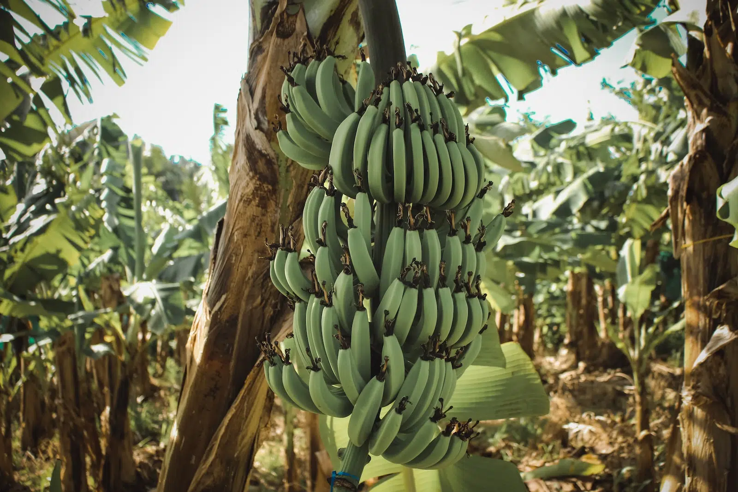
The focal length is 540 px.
Is the banana bunch located at (381, 258)'s width under 80 centimetres?
=> Yes.
What's the distance to the banana bunch located at (381, 258) from the camera position? Use centimetres. Round it.
=> 109
Can you estimate how long the banana bunch located at (381, 258) is? Use centimetres. Round it.
=> 80
